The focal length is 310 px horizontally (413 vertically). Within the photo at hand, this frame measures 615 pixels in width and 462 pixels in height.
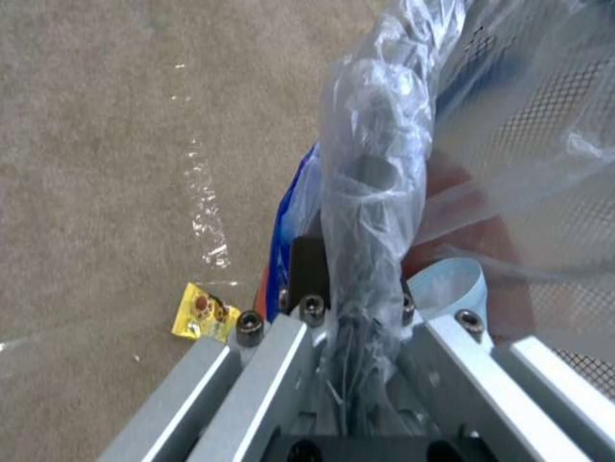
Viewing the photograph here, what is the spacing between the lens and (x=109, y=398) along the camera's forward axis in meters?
0.370

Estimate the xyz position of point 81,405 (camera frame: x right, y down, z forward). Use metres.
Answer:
(-0.261, 0.152, 0.358)

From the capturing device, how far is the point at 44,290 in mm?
382

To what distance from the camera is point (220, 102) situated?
570 millimetres

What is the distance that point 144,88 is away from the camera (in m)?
0.525

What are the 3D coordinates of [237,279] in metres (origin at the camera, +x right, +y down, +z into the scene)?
(-0.105, 0.056, 0.474)

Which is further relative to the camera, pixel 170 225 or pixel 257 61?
pixel 257 61

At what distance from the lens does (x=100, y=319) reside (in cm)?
39.4

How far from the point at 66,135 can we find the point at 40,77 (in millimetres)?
87

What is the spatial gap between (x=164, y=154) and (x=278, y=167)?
0.191m

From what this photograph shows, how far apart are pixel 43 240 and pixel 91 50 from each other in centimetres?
26.1

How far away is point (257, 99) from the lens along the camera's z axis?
603mm

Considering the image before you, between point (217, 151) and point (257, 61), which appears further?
point (257, 61)

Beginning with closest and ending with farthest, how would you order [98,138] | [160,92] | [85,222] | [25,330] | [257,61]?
[25,330] < [85,222] < [98,138] < [160,92] < [257,61]

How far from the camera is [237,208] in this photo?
0.512 m

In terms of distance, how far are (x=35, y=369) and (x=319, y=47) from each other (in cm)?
66.7

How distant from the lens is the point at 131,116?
0.500m

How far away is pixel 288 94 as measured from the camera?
0.637 m

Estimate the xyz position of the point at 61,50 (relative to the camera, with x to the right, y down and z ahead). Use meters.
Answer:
(-0.393, -0.214, 0.496)

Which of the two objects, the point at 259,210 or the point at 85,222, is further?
the point at 259,210

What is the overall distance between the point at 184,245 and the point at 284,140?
0.780ft

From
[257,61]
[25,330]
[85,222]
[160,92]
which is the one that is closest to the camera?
[25,330]

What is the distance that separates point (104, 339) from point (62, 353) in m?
0.043
